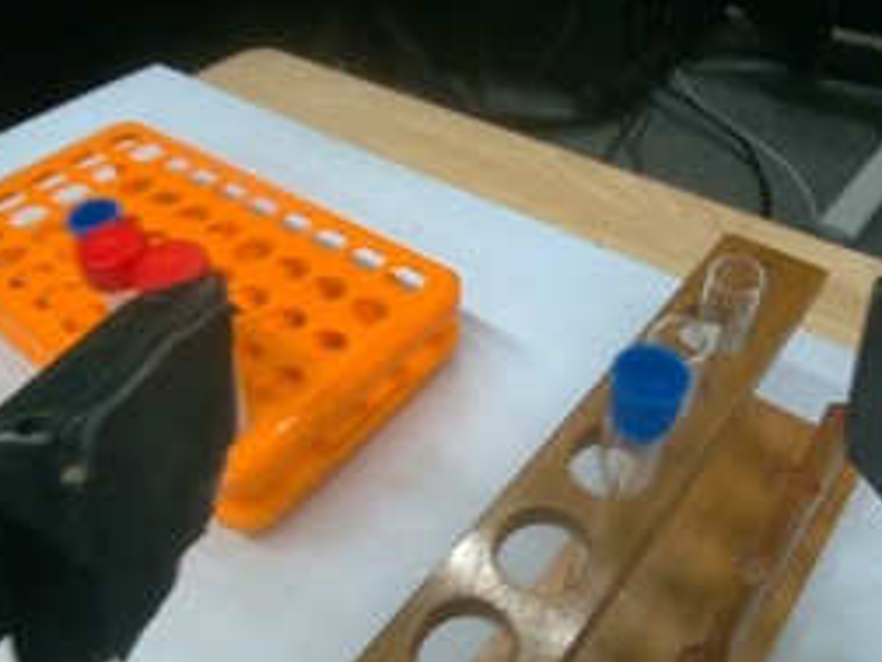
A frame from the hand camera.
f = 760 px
What depth does the camera see the red cap @ <113, 243> at (cm)? Answer: 21.7 cm.
will need to grip the red cap @ <113, 243>, how wide is it
Report lengths in cm. Answer: 1.9 cm.
